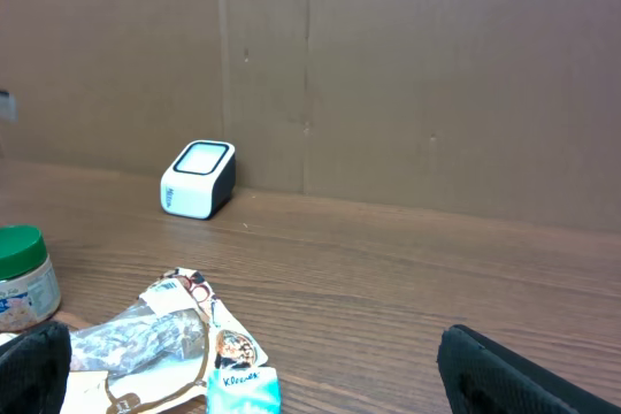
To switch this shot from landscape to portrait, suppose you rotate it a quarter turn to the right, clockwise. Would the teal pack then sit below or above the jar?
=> Below
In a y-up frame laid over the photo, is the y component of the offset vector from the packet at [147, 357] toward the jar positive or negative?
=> Positive
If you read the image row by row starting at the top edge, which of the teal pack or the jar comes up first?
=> The jar
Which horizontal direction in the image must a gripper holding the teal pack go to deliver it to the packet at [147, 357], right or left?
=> Left
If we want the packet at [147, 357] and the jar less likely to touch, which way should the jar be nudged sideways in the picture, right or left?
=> Left
